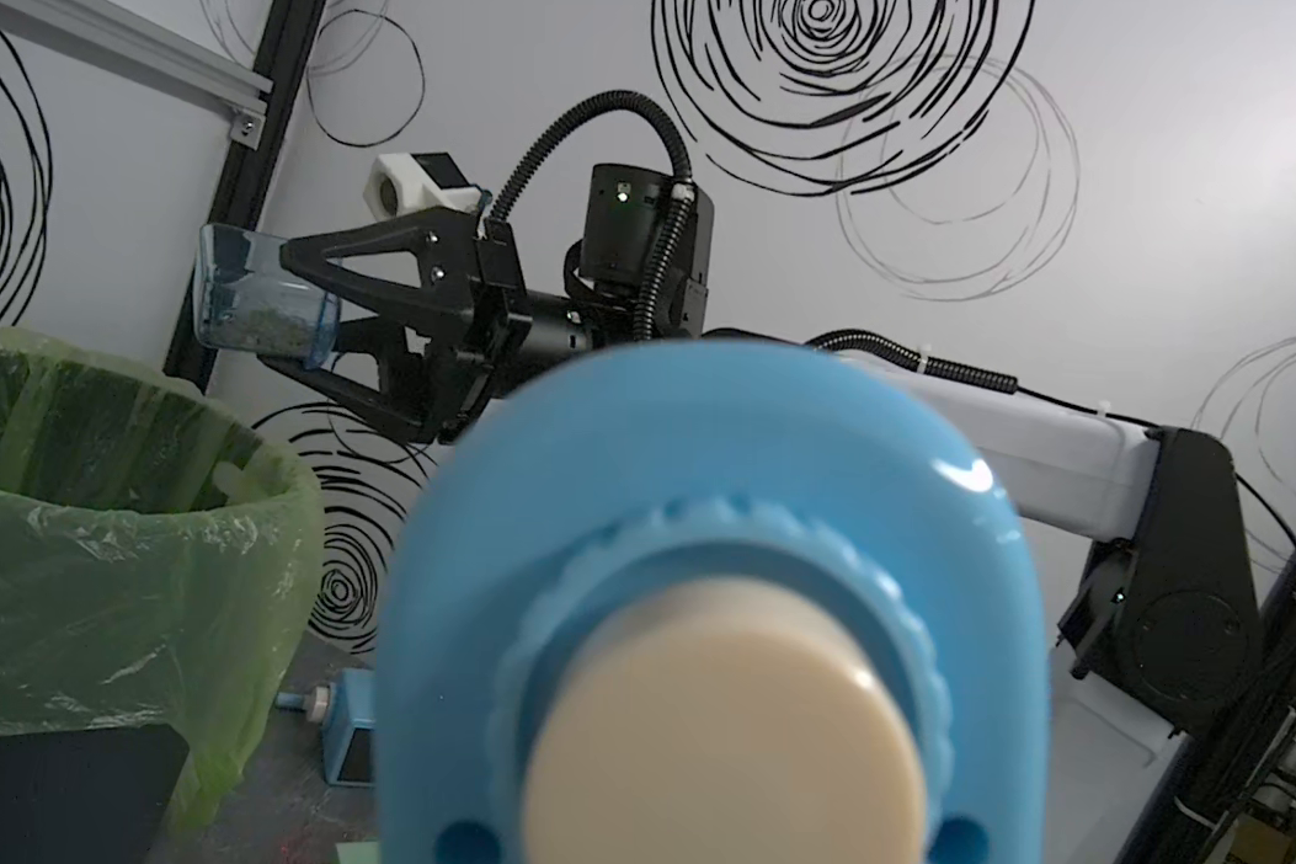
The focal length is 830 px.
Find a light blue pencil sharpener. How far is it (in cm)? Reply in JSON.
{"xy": [715, 649], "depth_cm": 5.5}
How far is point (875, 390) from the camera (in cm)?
7.0
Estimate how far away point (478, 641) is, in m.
0.07
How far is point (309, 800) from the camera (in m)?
0.60
